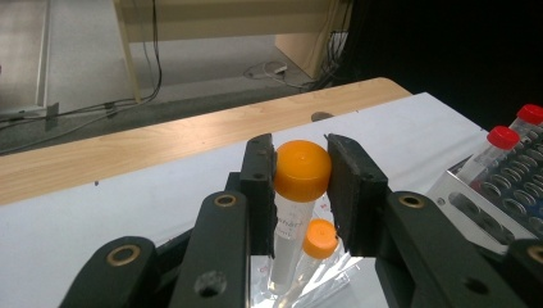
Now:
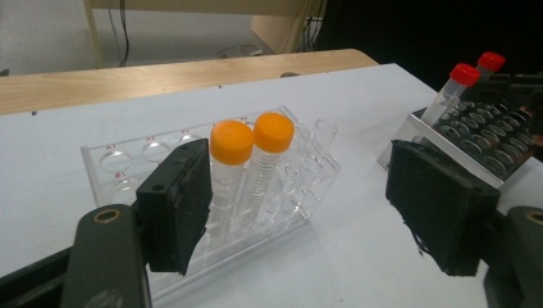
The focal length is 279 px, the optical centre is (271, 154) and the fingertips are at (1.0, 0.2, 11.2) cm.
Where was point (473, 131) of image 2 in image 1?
[515, 186]
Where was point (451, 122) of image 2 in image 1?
[491, 176]
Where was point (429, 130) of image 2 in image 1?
[466, 188]
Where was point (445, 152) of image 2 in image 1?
[486, 212]
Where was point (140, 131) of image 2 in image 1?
[187, 195]
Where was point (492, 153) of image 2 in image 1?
[538, 212]
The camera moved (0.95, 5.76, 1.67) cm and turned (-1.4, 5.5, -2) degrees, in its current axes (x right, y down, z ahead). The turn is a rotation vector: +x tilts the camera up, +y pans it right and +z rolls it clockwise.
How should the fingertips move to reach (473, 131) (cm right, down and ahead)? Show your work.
In image 1: (515, 186)
Lens distortion: small
Without the rotation = (515, 186) rotated by (1.4, -5.5, 2) degrees = (470, 184)
Shift in y = 184 - 131 = 53 px
Pixels from centre = 184 - 154 = 30 px
Depth = (focal length * move down - pixels from centre * move ahead) / shift = (279 * 5.76 - 30 * 1.67) / 53 = (1607.04 - 50.1) / 53 = 1556.94 / 53 = 29.4 cm
Right of the camera ≈ 21.5 cm
Down from the camera ≈ -2.4 cm
Offset = (right, down, depth) - fingertips = (21.5, -2.4, 29.4) - (1.0, 0.2, 11.2) = (20.5, -2.6, 18.2) cm
Would the fingertips close on that exact spot? no
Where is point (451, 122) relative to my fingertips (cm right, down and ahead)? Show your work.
In image 1: (491, 176)
Lens distortion: small
Without the rotation = (491, 176) rotated by (1.4, -5.5, 2) degrees = (449, 175)
Shift in y = 175 - 122 = 53 px
Pixels from centre = 175 - 154 = 21 px
Depth = (focal length * move down - pixels from centre * move ahead) / shift = (279 * 5.76 - 21 * 1.67) / 53 = (1607.04 - 35.07) / 53 = 1571.97 / 53 = 29.7 cm
Right of the camera ≈ 19.4 cm
Down from the camera ≈ -3.4 cm
Offset = (right, down, depth) - fingertips = (19.4, -3.4, 29.7) - (1.0, 0.2, 11.2) = (18.4, -3.6, 18.5) cm
Would the fingertips close on that exact spot? no
